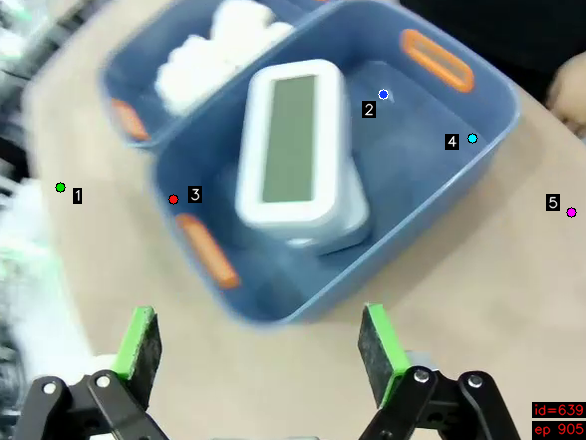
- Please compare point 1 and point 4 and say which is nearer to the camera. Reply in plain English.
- Point 4 is nearer.
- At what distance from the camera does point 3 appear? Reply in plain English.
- Around 0.323 metres.
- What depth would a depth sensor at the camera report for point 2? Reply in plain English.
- I'd estimate 0.352 metres.
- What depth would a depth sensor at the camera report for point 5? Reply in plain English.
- Estimated at 0.266 metres.
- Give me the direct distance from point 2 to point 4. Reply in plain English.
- The distance is about 0.104 metres.
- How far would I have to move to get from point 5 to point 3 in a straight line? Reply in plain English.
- I'd say 0.376 metres.
